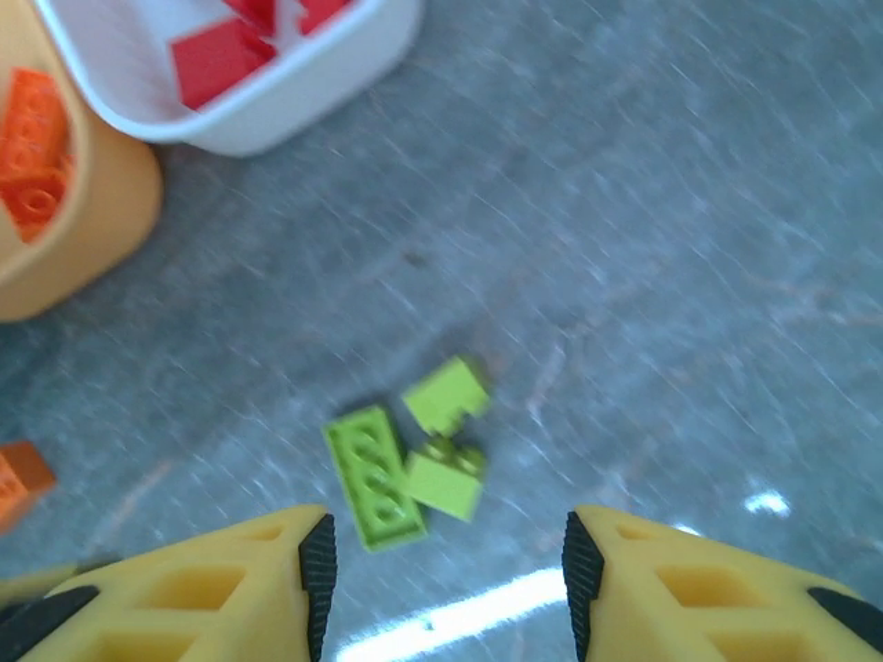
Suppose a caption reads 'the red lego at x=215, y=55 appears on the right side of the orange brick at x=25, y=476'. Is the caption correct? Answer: yes
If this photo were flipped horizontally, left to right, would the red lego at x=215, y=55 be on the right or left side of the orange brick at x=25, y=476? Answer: left
